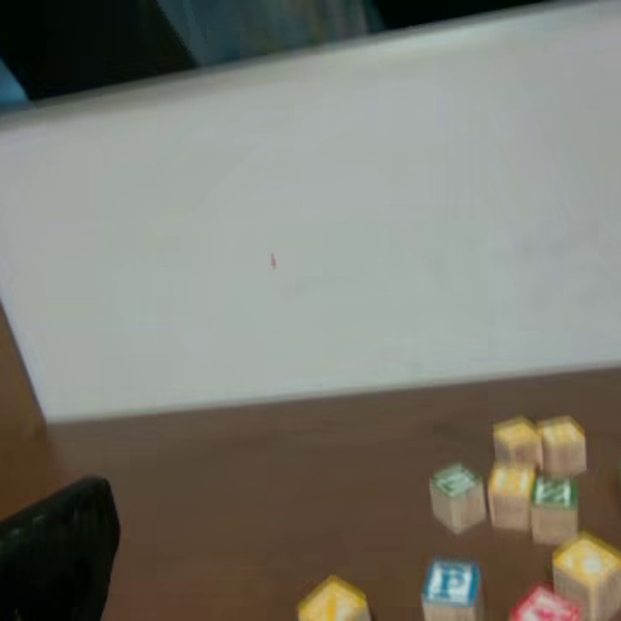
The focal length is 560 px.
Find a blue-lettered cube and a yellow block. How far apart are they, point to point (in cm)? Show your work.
Blue-lettered cube: pixel (452, 583), depth ≈ 32.3 cm
Yellow block: pixel (587, 558), depth ≈ 32.6 cm
Offset in the image plane ≈ 8.0 cm
Depth offset = 32.6 − 32.3 = 0.3 cm
Straight-line distance = √(offset in the image plane² + depth offset²) = √(8.0² + 0.3²) = 8.0 cm
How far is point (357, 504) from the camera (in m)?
0.459
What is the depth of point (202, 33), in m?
0.593
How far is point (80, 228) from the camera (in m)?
0.640
